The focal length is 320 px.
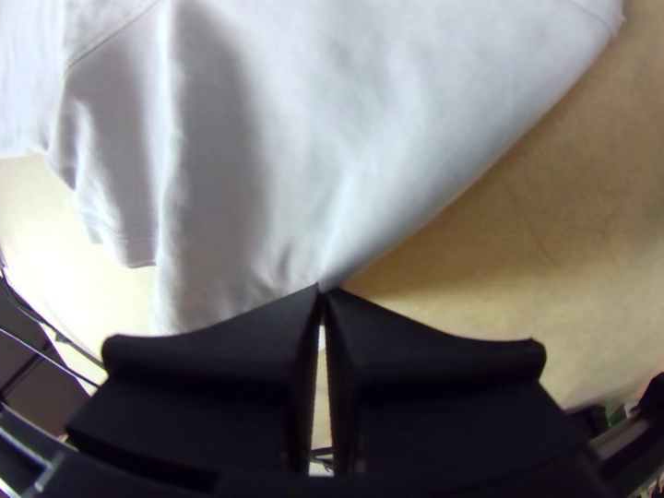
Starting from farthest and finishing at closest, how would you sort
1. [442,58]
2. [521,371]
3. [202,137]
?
1. [202,137]
2. [442,58]
3. [521,371]

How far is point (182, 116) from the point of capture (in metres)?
0.084

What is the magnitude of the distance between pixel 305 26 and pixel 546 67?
6.6cm

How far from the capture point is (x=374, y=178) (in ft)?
0.286

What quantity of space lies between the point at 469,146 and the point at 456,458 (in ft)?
0.238

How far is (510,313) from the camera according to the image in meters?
0.103

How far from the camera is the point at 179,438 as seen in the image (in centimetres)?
3.1

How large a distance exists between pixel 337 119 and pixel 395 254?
45 millimetres

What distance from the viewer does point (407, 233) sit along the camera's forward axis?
9.4 cm

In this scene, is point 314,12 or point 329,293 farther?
point 329,293

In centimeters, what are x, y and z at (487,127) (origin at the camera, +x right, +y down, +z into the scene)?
(4.1, -3.1, 7.2)

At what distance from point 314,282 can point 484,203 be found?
62 mm

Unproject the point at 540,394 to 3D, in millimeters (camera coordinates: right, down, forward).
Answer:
(32, 24, 37)

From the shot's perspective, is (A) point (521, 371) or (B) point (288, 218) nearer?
(A) point (521, 371)

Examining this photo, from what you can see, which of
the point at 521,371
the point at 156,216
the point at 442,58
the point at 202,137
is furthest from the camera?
the point at 156,216

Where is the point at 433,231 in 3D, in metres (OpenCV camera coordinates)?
(0.031, -0.005, 0.093)

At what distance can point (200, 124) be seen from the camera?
86 millimetres

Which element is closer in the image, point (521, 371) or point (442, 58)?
point (521, 371)

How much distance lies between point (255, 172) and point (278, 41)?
41 millimetres

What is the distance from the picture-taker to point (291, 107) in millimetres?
83

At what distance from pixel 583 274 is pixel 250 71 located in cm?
13.1

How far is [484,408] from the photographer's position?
0.038 meters

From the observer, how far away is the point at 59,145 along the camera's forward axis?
8.5 cm
